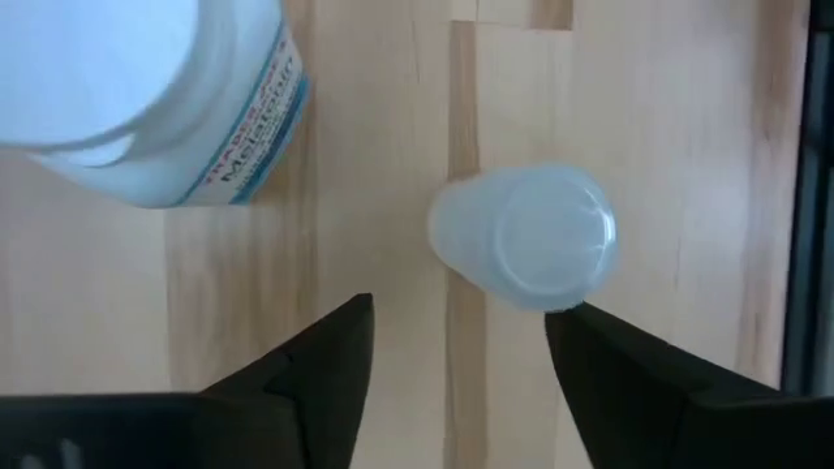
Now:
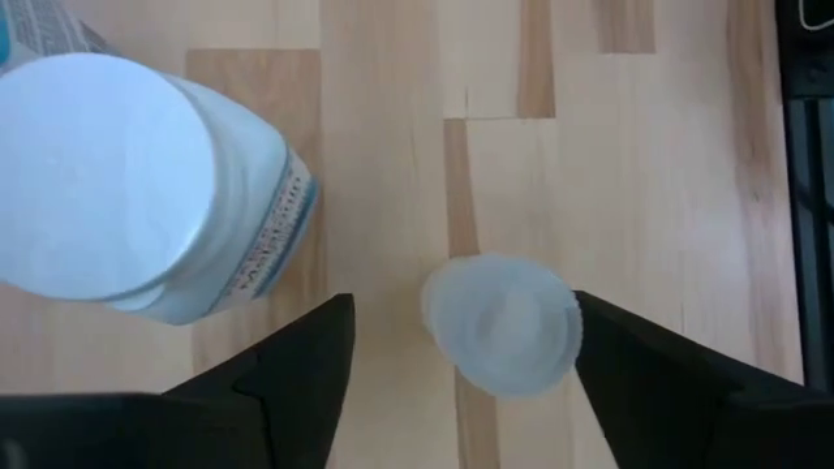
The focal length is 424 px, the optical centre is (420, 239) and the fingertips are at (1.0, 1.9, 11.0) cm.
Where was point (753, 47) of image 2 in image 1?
out of view
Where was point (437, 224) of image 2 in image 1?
[438, 138]
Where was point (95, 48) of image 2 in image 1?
out of view
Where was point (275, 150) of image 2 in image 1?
[268, 11]
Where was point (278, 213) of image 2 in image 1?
[267, 93]
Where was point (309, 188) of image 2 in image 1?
[300, 80]
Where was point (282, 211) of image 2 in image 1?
[271, 94]
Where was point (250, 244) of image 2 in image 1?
[235, 122]
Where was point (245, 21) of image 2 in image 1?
out of view
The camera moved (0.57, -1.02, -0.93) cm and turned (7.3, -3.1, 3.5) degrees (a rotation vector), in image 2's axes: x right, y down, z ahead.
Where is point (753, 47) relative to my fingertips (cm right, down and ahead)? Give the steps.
Same point in image 1: out of view, so can't triangulate
Depth ~ 17.1 cm
Right of the camera ~ 13.7 cm
Down from the camera ~ -7.9 cm
From the fingertips = (right, down, depth) - fingertips = (13.7, -7.9, 17.1) - (1.0, 1.9, 11.0) = (12.7, -9.8, 6.1) cm
Between the fingers? no
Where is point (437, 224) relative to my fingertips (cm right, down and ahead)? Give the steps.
Same point in image 1: (438, 138)
Lens distortion: small
Corrected for the turn = (438, 138) rotated by (-7.3, 3.1, -3.5) degrees = (456, 192)
Disparity in y = 192 - 224 = -32 px
Pixels from centre = 192 - 239 = -47 px
Depth = (focal length * move down - pixels from centre * move ahead) / disparity = (424 * (-1.02) - (-47) * (-0.93)) / (-32) = (-432.48 - 43.71) / (-32) = -476.19 / (-32) = 14.9 cm
Right of the camera = (x - centre x) * depth / focal length = (437 - 420) * 14.9 / 424 = 0.6 cm
Down from the camera = (y - centre y) * depth / focal length = (224 - 239) * 14.9 / 424 = -0.5 cm
From the fingertips = (right, down, depth) - fingertips = (0.6, -0.5, 14.9) - (1.0, 1.9, 11.0) = (-0.4, -2.4, 3.9) cm
Between the fingers? no
